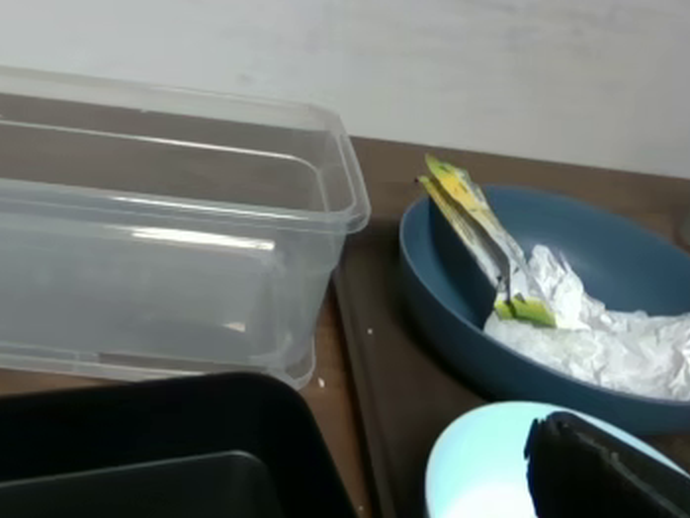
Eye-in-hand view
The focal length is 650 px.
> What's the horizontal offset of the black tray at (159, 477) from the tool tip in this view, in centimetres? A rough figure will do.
I'd say 4 centimetres to the left.
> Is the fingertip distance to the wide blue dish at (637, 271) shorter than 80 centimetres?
yes
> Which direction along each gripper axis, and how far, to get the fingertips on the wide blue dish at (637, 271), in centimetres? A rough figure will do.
You'd move 25 centimetres to the right, 14 centimetres down and 29 centimetres forward.
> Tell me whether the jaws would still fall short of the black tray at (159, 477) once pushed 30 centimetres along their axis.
no
